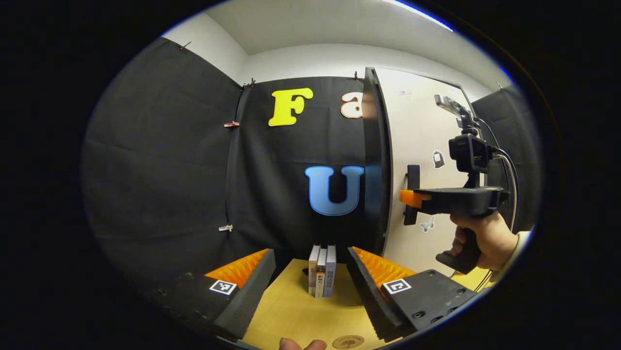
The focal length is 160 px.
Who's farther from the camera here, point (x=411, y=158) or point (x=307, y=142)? Point (x=307, y=142)
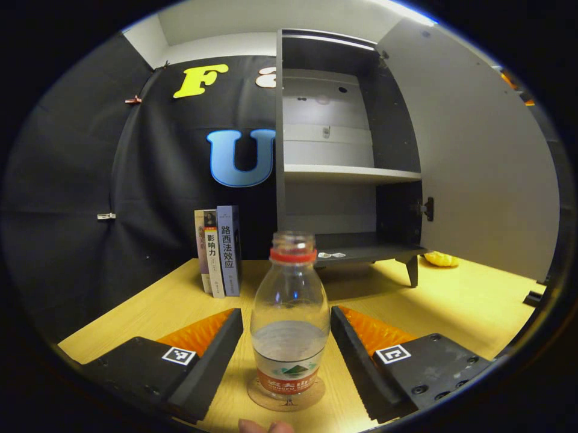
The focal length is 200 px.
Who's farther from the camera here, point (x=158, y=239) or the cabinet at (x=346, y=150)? Point (x=158, y=239)
